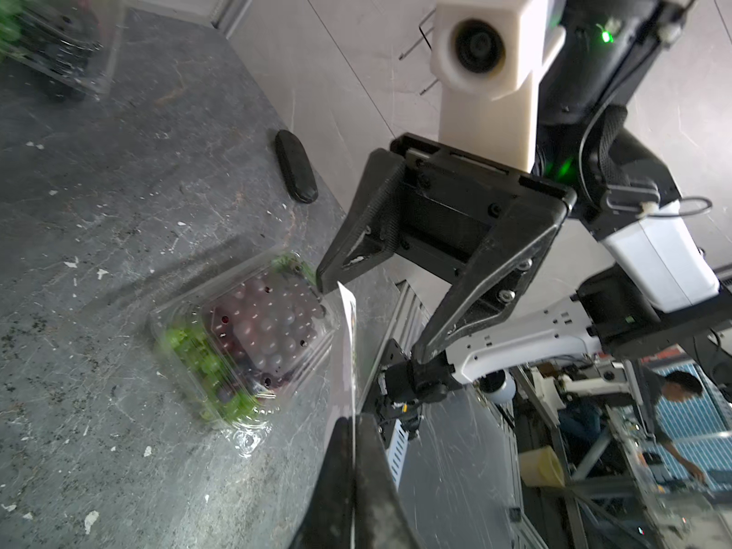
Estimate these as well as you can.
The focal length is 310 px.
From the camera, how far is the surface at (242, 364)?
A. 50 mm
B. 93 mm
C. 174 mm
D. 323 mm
D.
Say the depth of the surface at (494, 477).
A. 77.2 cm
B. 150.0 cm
A.
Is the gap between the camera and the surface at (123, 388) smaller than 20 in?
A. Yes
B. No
A.
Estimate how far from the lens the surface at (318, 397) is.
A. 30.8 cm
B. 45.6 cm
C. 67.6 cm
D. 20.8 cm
B.
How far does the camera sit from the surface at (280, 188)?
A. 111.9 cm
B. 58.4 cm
B.
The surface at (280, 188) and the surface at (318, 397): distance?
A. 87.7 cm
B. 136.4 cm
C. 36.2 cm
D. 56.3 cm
C.
